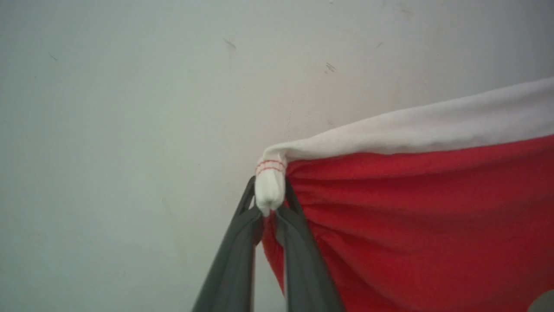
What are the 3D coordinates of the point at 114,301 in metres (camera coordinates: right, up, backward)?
(-0.319, -0.268, -0.403)

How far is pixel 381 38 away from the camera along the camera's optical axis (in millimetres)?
276

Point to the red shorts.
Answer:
[411, 225]

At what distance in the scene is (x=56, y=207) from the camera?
0.310m

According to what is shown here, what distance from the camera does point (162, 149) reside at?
29.8 centimetres

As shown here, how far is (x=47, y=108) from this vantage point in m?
0.259

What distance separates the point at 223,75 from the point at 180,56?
55 mm

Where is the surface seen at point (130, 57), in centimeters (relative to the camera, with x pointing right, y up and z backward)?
(-17.7, 13.0, -25.0)

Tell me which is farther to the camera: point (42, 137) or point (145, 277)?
point (145, 277)

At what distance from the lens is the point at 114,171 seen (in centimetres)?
30.1

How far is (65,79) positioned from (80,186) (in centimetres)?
14.8

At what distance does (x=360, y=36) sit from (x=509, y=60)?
0.842 ft

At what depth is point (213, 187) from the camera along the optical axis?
331 millimetres

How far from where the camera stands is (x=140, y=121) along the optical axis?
0.279 meters

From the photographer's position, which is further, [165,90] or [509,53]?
[509,53]

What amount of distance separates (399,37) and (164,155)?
0.362 m

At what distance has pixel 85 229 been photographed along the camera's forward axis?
1.085 ft

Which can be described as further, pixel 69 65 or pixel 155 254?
pixel 155 254
